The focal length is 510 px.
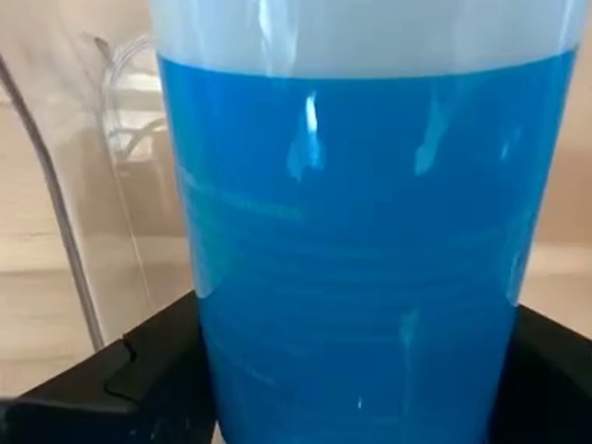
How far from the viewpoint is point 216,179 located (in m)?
0.06

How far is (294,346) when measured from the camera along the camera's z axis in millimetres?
64

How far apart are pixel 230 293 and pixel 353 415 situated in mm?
23

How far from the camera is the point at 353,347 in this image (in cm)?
6.3

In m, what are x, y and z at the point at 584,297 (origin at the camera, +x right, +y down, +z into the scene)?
(0.148, 0.039, 0.263)

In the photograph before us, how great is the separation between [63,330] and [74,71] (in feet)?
0.31

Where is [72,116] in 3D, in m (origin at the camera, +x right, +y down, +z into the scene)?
(-0.082, -0.039, 0.181)

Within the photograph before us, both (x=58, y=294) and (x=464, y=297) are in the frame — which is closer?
(x=464, y=297)

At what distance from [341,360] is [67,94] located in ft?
0.52

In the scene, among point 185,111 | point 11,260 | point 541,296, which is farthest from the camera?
point 541,296

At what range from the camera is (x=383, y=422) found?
0.223ft

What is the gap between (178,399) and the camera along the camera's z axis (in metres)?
0.07

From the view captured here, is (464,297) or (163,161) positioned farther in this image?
(163,161)

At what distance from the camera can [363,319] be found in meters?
0.06

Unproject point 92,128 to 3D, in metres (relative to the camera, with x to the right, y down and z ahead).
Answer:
(-0.075, -0.034, 0.183)

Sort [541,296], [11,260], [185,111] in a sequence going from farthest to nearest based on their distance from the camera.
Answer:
[541,296] > [11,260] > [185,111]

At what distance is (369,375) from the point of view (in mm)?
65

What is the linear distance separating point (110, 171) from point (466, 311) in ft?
0.51

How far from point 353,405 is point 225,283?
0.91 inches

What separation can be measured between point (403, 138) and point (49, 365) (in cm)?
17.7

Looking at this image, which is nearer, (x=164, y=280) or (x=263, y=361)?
(x=263, y=361)

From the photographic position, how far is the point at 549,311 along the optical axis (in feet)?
0.84

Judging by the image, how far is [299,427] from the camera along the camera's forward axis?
70 mm
